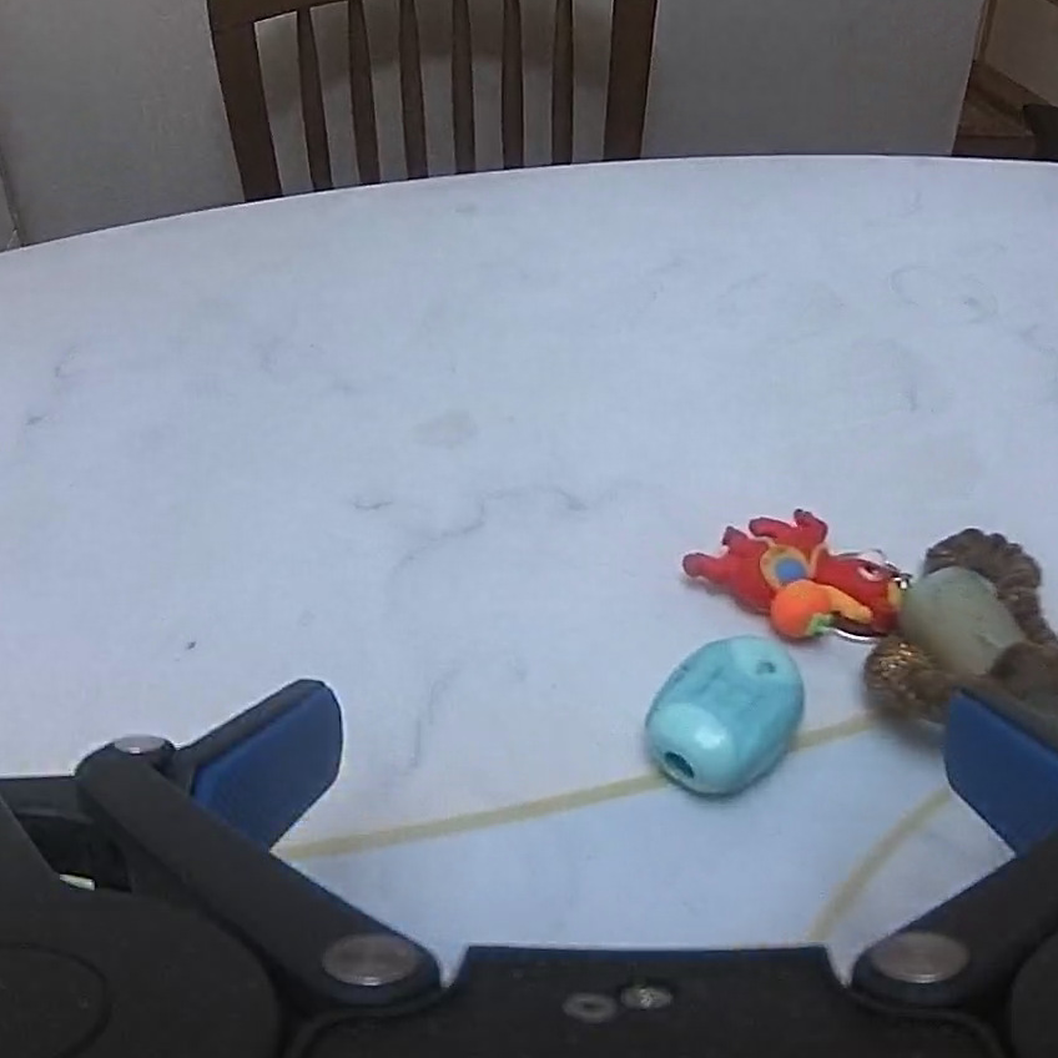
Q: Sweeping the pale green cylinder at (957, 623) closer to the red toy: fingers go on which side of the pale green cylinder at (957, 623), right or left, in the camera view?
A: right
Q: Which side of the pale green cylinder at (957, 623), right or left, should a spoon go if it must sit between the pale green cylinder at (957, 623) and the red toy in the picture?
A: left
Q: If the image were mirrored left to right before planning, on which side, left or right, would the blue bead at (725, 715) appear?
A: left
